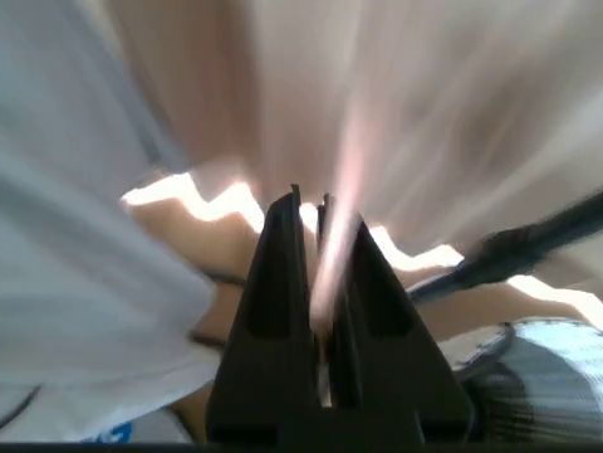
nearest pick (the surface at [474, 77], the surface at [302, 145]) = surface at [474, 77]
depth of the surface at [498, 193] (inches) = 27.4
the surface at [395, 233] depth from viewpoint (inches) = 37.6
